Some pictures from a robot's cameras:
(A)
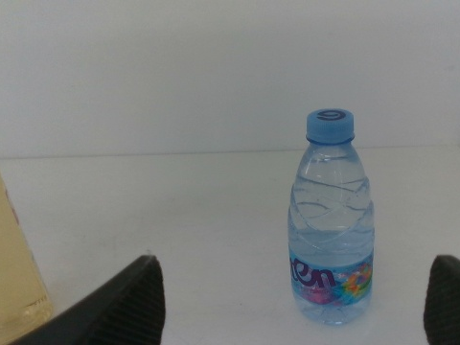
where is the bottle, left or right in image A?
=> Right.
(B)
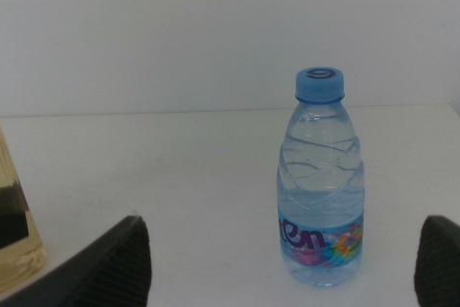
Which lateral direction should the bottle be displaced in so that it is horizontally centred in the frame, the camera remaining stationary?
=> Left.
